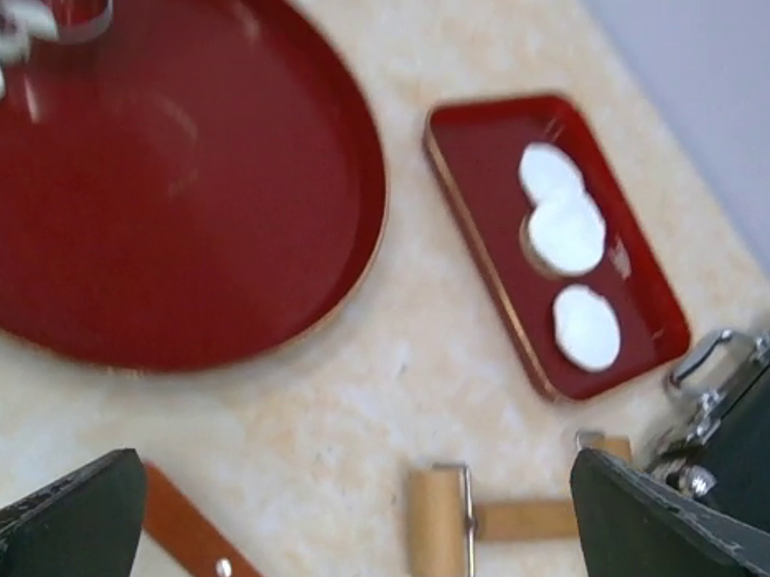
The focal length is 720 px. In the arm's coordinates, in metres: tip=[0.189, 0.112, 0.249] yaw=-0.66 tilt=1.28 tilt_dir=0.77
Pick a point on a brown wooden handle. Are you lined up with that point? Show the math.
Brown wooden handle: pixel (180, 528)
Spot straight below the gripper: (150, 572)
Error right in the picture ≈ 0.010 m
Error up in the picture ≈ 0.021 m
Picture right, in the arm's axes = (cos(yaw), sin(yaw)) = (cos(-0.66), sin(-0.66)) = (0.790, -0.613)
Picture up, in the arm's axes = (-sin(yaw), cos(yaw)) = (0.613, 0.790)
Move = error right * picture right + error up * picture up = 0.010 * (0.790, -0.613) + 0.021 * (0.613, 0.790) = (0.021, 0.010) m
New position = tip + move = (0.189, 0.112) + (0.021, 0.010) = (0.210, 0.122) m
Length of the move = sqrt(0.021^2 + 0.010^2) = 0.023 m
Lined up (within 0.02 m)? 0.023 >= 0.02, so no
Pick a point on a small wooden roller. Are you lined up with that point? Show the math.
Small wooden roller: pixel (452, 520)
Spot straight below the gripper: (150, 572)
Error right in the picture ≈ 0.154 m
Error up in the picture ≈ 0.033 m
Picture right, in the arm's axes = (cos(yaw), sin(yaw)) = (cos(-0.66), sin(-0.66)) = (0.790, -0.613)
Picture up, in the arm's axes = (-sin(yaw), cos(yaw)) = (0.613, 0.790)
Move = error right * picture right + error up * picture up = 0.154 * (0.790, -0.613) + 0.033 * (0.613, 0.790) = (0.142, -0.068) m
New position = tip + move = (0.189, 0.112) + (0.142, -0.068) = (0.331, 0.044) m
Length of the move = sqrt(0.142^2 + (-0.068)^2) = 0.157 m
Lined up (within 0.02 m)? 0.157 >= 0.02, so no
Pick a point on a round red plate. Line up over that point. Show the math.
Round red plate: pixel (137, 213)
Spot straight below the gripper: (150, 572)
Error right in the picture ≈ -0.032 m
Error up in the picture ≈ 0.194 m
Picture right, in the arm's axes = (cos(yaw), sin(yaw)) = (cos(-0.66), sin(-0.66)) = (0.790, -0.613)
Picture up, in the arm's axes = (-sin(yaw), cos(yaw)) = (0.613, 0.790)
Move = error right * picture right + error up * picture up = -0.032 * (0.790, -0.613) + 0.194 * (0.613, 0.790) = (0.094, 0.173) m
New position = tip + move = (0.189, 0.112) + (0.094, 0.173) = (0.283, 0.285) m
Length of the move = sqrt(0.094^2 + 0.173^2) = 0.197 m
Already lined up (within 0.02 m)? 0.197 >= 0.02, so no
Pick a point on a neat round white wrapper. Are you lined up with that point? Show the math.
Neat round white wrapper: pixel (584, 314)
Spot straight below the gripper: (150, 572)
Error right in the picture ≈ 0.285 m
Error up in the picture ≈ 0.197 m
Picture right, in the arm's axes = (cos(yaw), sin(yaw)) = (cos(-0.66), sin(-0.66)) = (0.790, -0.613)
Picture up, in the arm's axes = (-sin(yaw), cos(yaw)) = (0.613, 0.790)
Move = error right * picture right + error up * picture up = 0.285 * (0.790, -0.613) + 0.197 * (0.613, 0.790) = (0.346, -0.019) m
New position = tip + move = (0.189, 0.112) + (0.346, -0.019) = (0.535, 0.093) m
Length of the move = sqrt(0.346^2 + (-0.019)^2) = 0.347 m
Lined up (within 0.02 m)? 0.347 >= 0.02, so no
